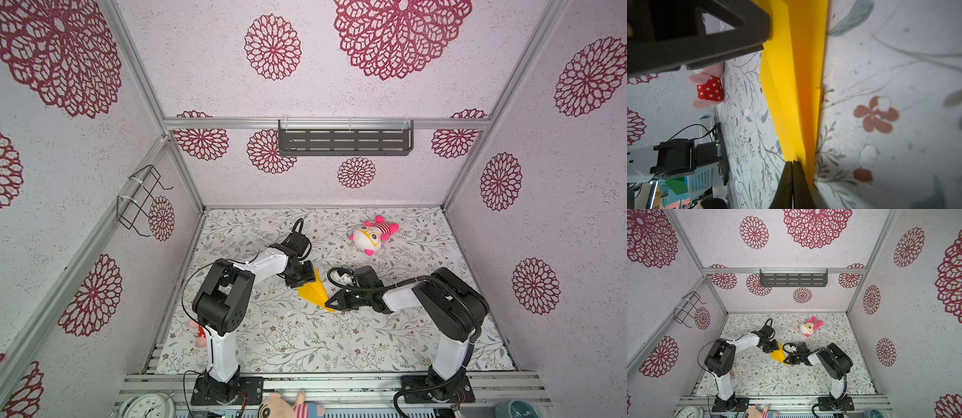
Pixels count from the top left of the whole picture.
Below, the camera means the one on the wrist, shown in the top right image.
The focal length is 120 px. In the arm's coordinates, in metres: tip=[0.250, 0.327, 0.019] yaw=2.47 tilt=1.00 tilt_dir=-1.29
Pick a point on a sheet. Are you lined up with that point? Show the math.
Sheet: at (784, 90)
Spot straight below the gripper: (798, 166)
Error right in the picture ~ 0.005 m (as if seen from straight overhead; perspective puts the point's pixel left of the landing spot)
Error up in the picture ~ 0.058 m
Picture right, in the arm's axes = (cos(yaw), sin(yaw)) = (cos(2.47), sin(2.47)) = (-0.783, 0.622)
Picture up, in the arm's axes = (-sin(yaw), cos(yaw)) = (-0.622, -0.783)
Move = error right * picture right + error up * picture up = 0.005 * (-0.783, 0.622) + 0.058 * (-0.622, -0.783) = (-0.040, -0.042) m
Target = tip + move = (0.250, 0.327) + (-0.040, -0.042) = (0.210, 0.285) m
Length of the move = sqrt((-0.040)**2 + (-0.042)**2) = 0.058 m
Lined up (within 0.02 m)? 0.058 >= 0.02, so no
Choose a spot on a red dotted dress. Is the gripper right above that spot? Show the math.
Red dotted dress: at (708, 88)
Spot straight below the gripper: (798, 166)
Error right in the picture ~ -0.334 m
Error up in the picture ~ 0.096 m
Picture right, in the arm's axes = (cos(yaw), sin(yaw)) = (cos(2.47), sin(2.47)) = (-0.783, 0.622)
Picture up, in the arm's axes = (-sin(yaw), cos(yaw)) = (-0.622, -0.783)
Move = error right * picture right + error up * picture up = -0.334 * (-0.783, 0.622) + 0.096 * (-0.622, -0.783) = (0.202, -0.283) m
Target = tip + move = (0.250, 0.327) + (0.202, -0.283) = (0.452, 0.044) m
Length of the move = sqrt(0.202**2 + (-0.283)**2) = 0.348 m
Lined up (within 0.02 m)? 0.348 >= 0.02, so no
